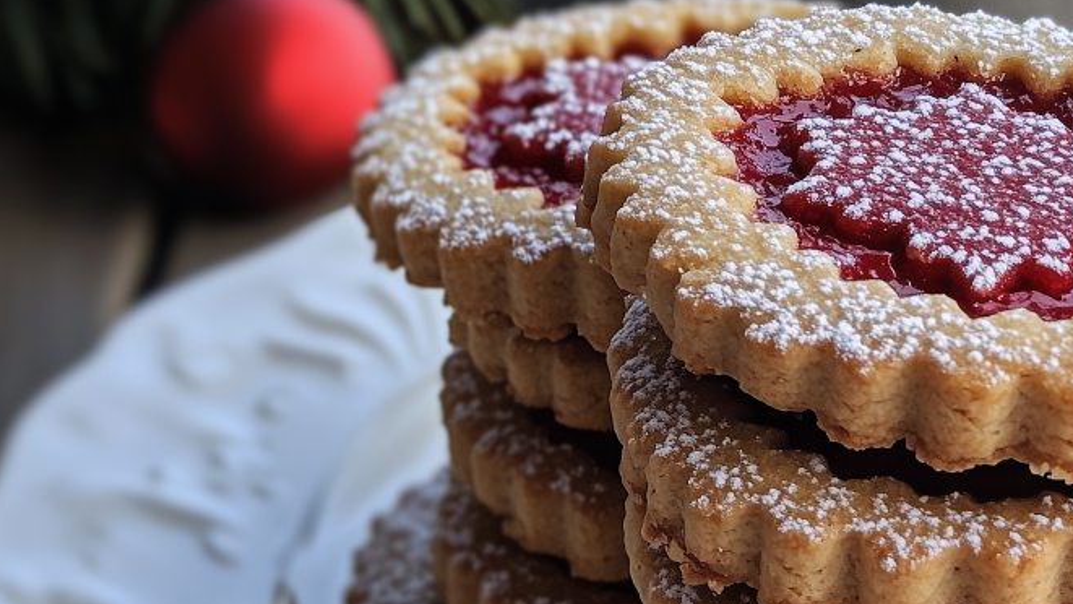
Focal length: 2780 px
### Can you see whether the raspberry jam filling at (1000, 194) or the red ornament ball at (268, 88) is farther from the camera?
red ornament ball

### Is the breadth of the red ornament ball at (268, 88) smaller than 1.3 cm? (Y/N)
N

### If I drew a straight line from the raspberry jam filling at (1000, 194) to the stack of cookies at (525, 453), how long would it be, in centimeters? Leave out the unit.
5.5

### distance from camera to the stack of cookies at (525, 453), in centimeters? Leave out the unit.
26.7

